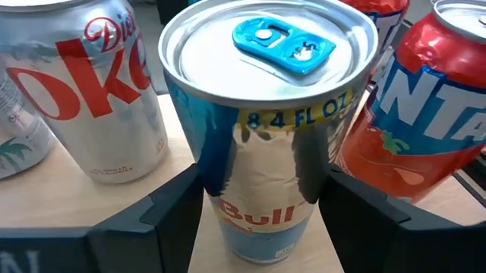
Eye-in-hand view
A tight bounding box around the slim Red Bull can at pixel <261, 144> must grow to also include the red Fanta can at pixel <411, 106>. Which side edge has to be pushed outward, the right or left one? Right
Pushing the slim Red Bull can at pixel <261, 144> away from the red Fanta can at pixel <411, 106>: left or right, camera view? Left
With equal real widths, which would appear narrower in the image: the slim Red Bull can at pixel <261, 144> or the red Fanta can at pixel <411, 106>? The red Fanta can
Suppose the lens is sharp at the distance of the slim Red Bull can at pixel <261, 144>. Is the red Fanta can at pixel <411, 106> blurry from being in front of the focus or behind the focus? Behind the focus
